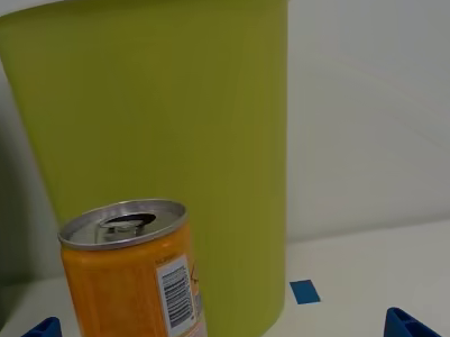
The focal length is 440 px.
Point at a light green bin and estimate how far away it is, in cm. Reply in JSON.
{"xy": [200, 98], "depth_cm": 23.9}
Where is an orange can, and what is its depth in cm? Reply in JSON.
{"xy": [135, 288], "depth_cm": 15.9}
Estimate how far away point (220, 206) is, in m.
0.268
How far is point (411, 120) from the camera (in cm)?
44.7
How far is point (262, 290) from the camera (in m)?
0.310
